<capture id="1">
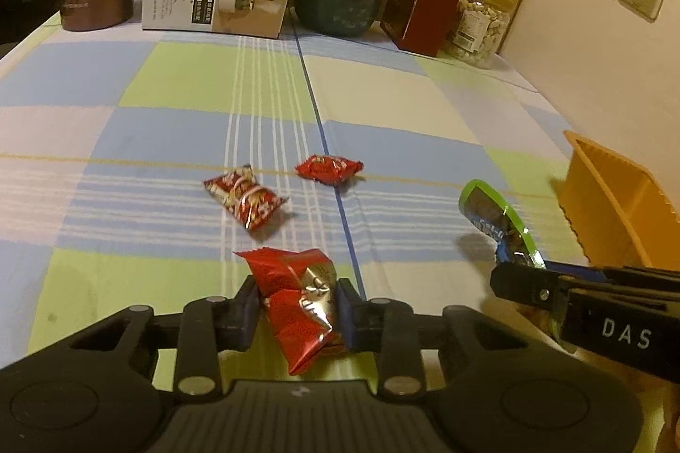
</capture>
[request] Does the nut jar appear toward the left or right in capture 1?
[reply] right
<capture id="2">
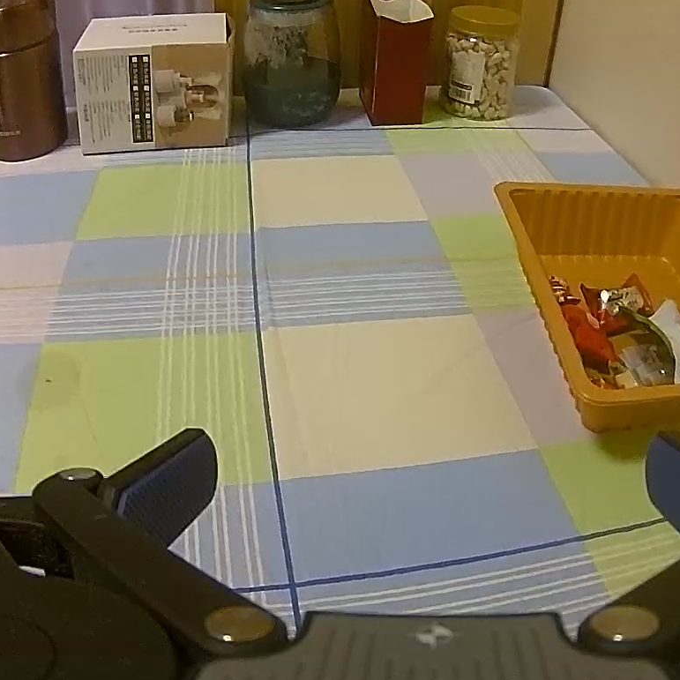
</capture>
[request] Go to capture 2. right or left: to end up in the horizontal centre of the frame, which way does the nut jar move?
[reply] left
